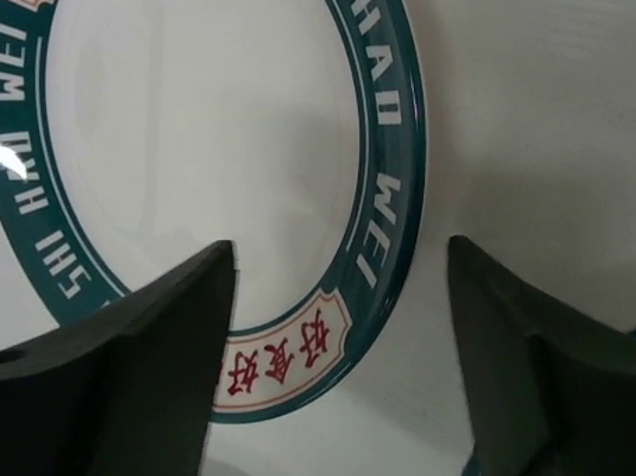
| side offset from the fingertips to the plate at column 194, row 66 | left: 51 millimetres |
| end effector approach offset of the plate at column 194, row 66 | 70 millimetres |
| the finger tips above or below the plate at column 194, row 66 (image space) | below |
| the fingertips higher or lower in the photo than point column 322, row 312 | higher |
